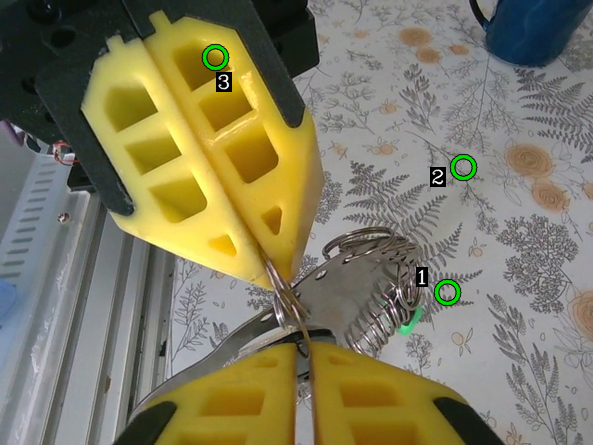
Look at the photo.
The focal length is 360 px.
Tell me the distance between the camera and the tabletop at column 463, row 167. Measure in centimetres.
roughly 32.9 cm
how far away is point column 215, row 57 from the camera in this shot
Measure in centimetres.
roughly 8.4 cm
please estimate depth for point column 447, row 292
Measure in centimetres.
roughly 26.7 cm
